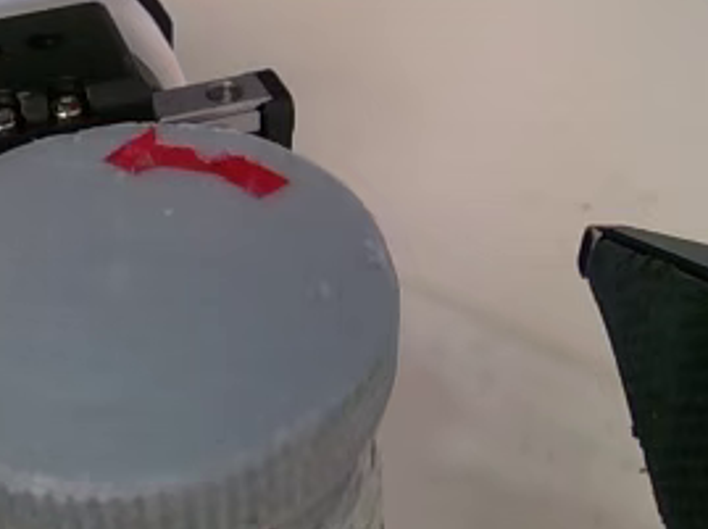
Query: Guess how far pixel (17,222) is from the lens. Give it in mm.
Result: about 96 mm
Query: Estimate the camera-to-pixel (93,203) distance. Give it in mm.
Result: about 98 mm
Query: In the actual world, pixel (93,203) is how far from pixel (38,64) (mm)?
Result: about 67 mm
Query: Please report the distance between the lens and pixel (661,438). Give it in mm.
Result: about 96 mm
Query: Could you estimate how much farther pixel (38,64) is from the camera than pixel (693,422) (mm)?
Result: about 64 mm
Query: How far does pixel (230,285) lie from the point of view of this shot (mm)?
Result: about 91 mm
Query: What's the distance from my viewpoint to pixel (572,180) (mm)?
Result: about 370 mm
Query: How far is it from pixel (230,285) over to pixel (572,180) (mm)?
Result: about 293 mm
